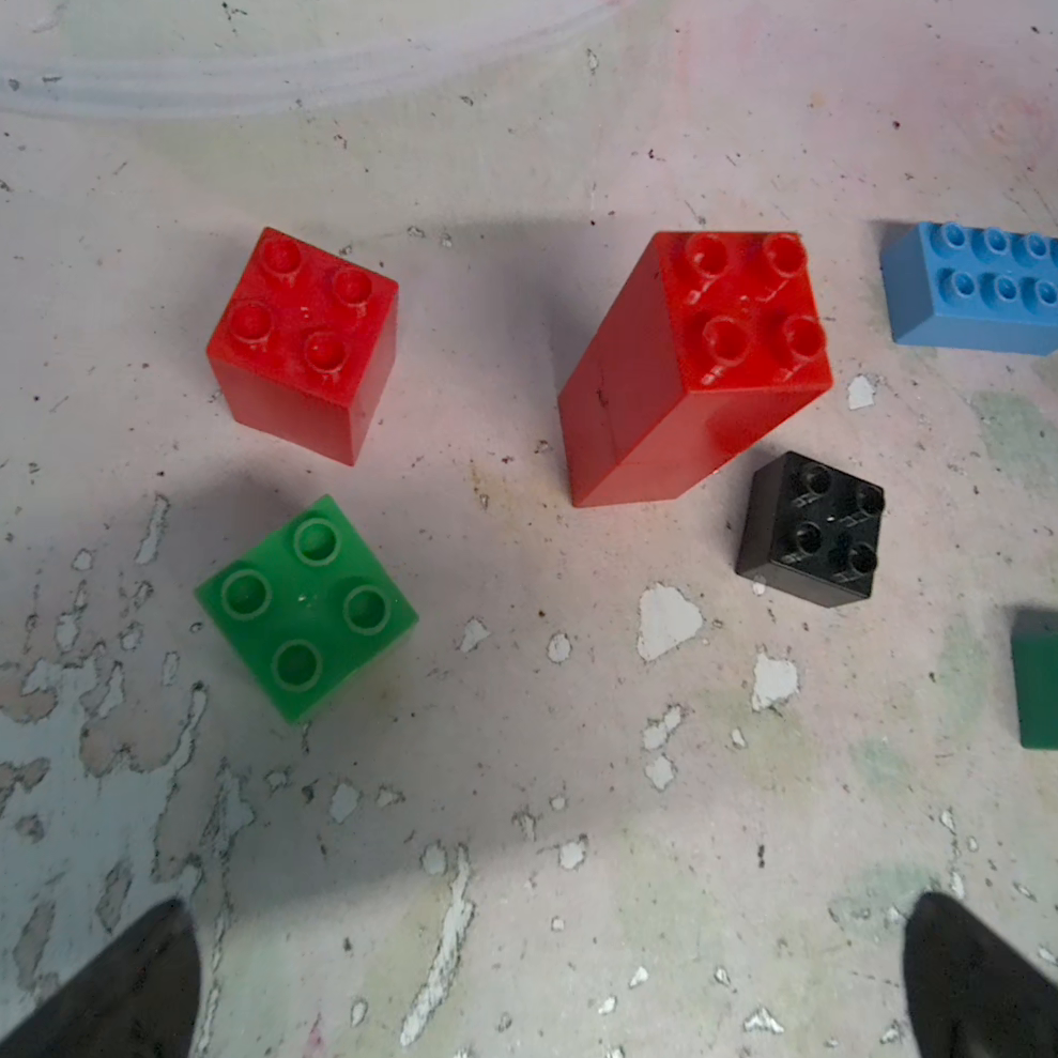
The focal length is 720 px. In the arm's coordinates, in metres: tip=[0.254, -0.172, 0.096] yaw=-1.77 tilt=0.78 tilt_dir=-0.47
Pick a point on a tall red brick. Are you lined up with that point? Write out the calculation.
Tall red brick: pixel (691, 369)
Spot straight below the gripper: (458, 818)
Offset right in the image ~ 0.030 m
Offset up in the image ~ 0.080 m
Image right, in the arm's axes = (cos(yaw), sin(yaw)) = (cos(-1.77), sin(-1.77)) = (-0.198, -0.980)
Image up, in the arm's axes = (-sin(yaw), cos(yaw)) = (0.980, -0.198)
Move = offset right * image right + offset up * image up = 0.030 * (-0.198, -0.980) + 0.080 * (0.980, -0.198) = (0.072, -0.045) m
Goal = tip + move = (0.254, -0.172) + (0.072, -0.045) = (0.326, -0.217) m
Length of the move = sqrt(0.072**2 + (-0.045)**2) = 0.085 m
Lined up (within 0.02 m)? 0.085 >= 0.02, so no
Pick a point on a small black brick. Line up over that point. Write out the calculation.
Small black brick: pixel (810, 529)
Spot straight below the gripper: (458, 818)
Offset right in the image ~ 0.088 m
Offset up in the image ~ 0.068 m
Image right, in the arm's axes = (cos(yaw), sin(yaw)) = (cos(-1.77), sin(-1.77)) = (-0.198, -0.980)
Image up, in the arm's axes = (-sin(yaw), cos(yaw)) = (0.980, -0.198)
Move = offset right * image right + offset up * image up = 0.088 * (-0.198, -0.980) + 0.068 * (0.980, -0.198) = (0.049, -0.100) m
Goal = tip + move = (0.254, -0.172) + (0.049, -0.100) = (0.303, -0.272) m
Length of the move = sqrt(0.049**2 + (-0.100)**2) = 0.111 m
Lined up already (within 0.02 m)? 0.111 >= 0.02, so no
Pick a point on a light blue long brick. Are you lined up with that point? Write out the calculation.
Light blue long brick: pixel (991, 287)
Spot straight below the gripper: (458, 818)
Offset right in the image ~ 0.160 m
Offset up in the image ~ 0.143 m
Image right, in the arm's axes = (cos(yaw), sin(yaw)) = (cos(-1.77), sin(-1.77)) = (-0.198, -0.980)
Image up, in the arm's axes = (-sin(yaw), cos(yaw)) = (0.980, -0.198)
Move = offset right * image right + offset up * image up = 0.160 * (-0.198, -0.980) + 0.143 * (0.980, -0.198) = (0.108, -0.185) m
Goal = tip + move = (0.254, -0.172) + (0.108, -0.185) = (0.362, -0.357) m
Length of the move = sqrt(0.108**2 + (-0.185)**2) = 0.214 m
Lined up (within 0.02 m)? 0.214 >= 0.02, so no
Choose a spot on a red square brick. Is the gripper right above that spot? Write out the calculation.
Red square brick: pixel (304, 342)
Spot straight below the gripper: (458, 818)
Offset right in the image ~ -0.042 m
Offset up in the image ~ 0.096 m
Image right, in the arm's axes = (cos(yaw), sin(yaw)) = (cos(-1.77), sin(-1.77)) = (-0.198, -0.980)
Image up, in the arm's axes = (-sin(yaw), cos(yaw)) = (0.980, -0.198)
Move = offset right * image right + offset up * image up = -0.042 * (-0.198, -0.980) + 0.096 * (0.980, -0.198) = (0.102, 0.022) m
Goal = tip + move = (0.254, -0.172) + (0.102, 0.022) = (0.356, -0.150) m
Length of the move = sqrt(0.102**2 + 0.022**2) = 0.104 m
Lined up (within 0.02 m)? 0.104 >= 0.02, so no
